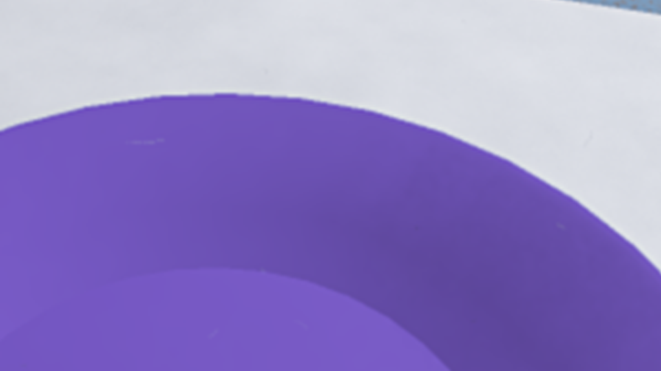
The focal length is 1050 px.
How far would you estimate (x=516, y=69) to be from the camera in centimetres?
33.7

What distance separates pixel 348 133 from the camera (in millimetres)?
279

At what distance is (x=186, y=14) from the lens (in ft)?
1.165

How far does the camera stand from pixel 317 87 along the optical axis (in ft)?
1.074

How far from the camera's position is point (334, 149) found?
27.7 centimetres

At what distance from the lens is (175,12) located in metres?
0.356
